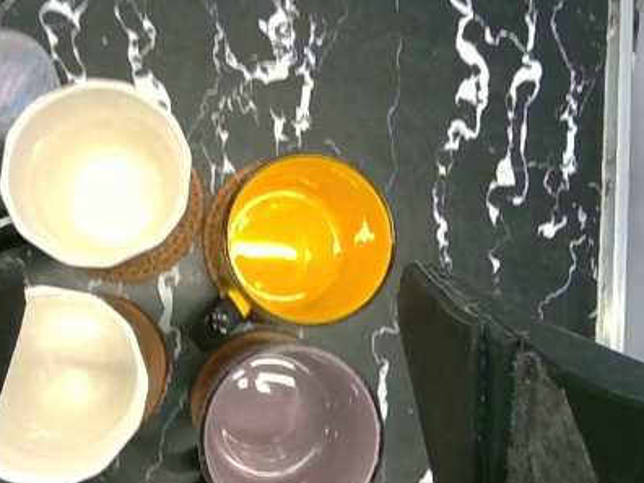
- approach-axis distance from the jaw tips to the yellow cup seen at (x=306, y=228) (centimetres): 15.9
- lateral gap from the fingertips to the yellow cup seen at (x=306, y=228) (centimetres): 4.9 right
